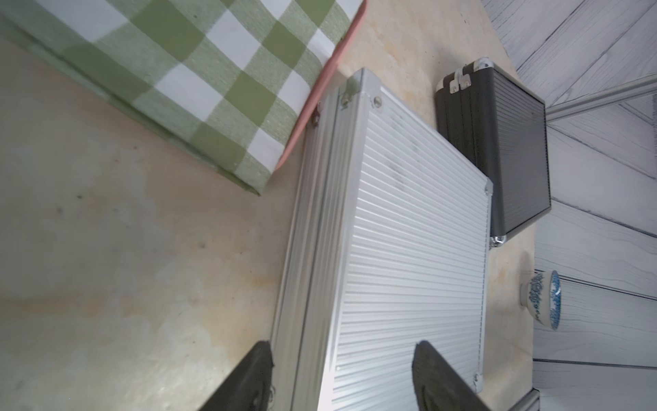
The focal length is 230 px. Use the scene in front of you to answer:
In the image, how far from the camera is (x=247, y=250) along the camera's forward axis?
0.149 m

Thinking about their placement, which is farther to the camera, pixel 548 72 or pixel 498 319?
pixel 548 72

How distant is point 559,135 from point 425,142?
754 millimetres

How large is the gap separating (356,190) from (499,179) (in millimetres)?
222

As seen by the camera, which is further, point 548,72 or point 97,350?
point 548,72

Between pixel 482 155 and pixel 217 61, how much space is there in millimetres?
269

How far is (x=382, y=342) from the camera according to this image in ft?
0.458

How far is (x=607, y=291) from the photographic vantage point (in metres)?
0.535

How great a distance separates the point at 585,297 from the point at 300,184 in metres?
0.775

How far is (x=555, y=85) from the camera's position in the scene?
1.900 ft

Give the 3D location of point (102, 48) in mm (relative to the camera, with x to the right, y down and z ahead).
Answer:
(-103, -70, 101)

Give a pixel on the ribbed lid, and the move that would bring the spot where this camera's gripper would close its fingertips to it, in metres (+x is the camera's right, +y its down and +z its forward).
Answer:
(409, 266), offset (0.050, -0.020, 0.062)

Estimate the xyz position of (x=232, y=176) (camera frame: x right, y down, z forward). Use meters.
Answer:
(-0.056, -0.021, 0.125)

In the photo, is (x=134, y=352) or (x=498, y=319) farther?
(x=498, y=319)

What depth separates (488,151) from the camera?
259 millimetres

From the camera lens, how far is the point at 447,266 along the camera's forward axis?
18.8 centimetres

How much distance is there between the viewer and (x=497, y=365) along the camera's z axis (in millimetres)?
429

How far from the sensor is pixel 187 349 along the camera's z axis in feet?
0.418
